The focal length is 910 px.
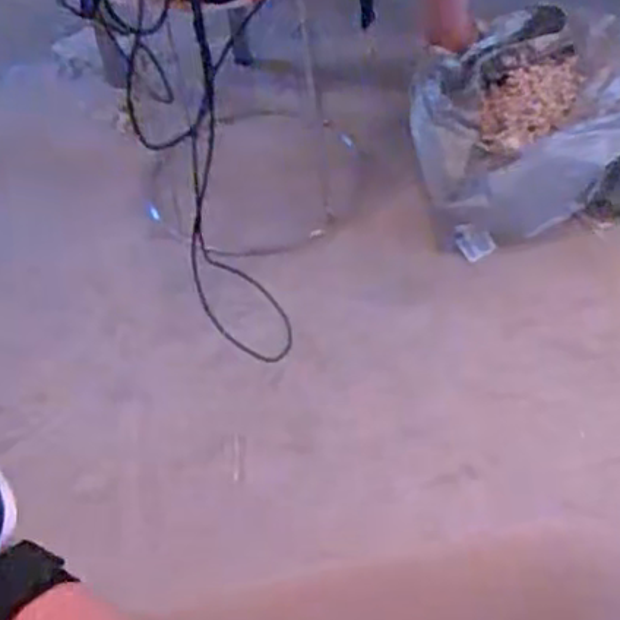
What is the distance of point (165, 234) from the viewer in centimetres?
142.3

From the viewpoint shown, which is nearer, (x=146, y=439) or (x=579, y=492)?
(x=579, y=492)

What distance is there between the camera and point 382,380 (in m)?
1.202

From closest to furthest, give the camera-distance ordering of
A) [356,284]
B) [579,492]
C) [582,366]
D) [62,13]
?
[579,492], [582,366], [356,284], [62,13]

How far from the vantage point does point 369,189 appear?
1.452 metres

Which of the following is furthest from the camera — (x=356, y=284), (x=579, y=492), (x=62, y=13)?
(x=62, y=13)

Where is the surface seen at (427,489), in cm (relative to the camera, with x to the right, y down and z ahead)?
(14.3, 21.7, 110.3)

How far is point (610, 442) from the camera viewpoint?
109.2 centimetres

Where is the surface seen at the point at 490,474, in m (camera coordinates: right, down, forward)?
(0.217, 0.197, 1.093)

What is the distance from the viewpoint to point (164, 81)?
1368 mm

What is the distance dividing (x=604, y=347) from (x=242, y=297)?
19.71 inches

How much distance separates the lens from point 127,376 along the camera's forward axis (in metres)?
1.243

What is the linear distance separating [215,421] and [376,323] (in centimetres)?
26.4

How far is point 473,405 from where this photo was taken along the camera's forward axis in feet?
3.759

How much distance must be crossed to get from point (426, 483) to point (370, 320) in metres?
0.265

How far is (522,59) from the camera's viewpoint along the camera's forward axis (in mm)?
1477

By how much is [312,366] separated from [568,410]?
338mm

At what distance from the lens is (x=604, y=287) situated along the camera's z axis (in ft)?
4.209

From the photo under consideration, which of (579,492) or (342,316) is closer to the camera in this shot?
(579,492)

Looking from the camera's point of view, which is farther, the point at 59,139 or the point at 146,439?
the point at 59,139

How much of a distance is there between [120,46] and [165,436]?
666mm

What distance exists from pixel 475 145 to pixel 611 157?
20.9cm

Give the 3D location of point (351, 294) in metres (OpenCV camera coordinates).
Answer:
(0.060, -0.022, 1.312)
